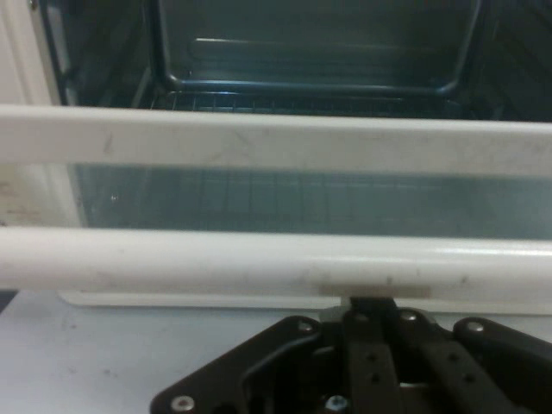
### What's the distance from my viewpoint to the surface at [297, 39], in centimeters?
60.2 cm, roughly.

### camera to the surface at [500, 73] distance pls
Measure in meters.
The depth is 0.541 m.

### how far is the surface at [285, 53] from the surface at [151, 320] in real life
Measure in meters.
0.346 m

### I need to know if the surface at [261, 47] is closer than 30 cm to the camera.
no

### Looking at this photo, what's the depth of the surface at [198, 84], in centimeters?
Its depth is about 62.8 cm.

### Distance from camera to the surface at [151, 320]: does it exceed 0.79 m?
no

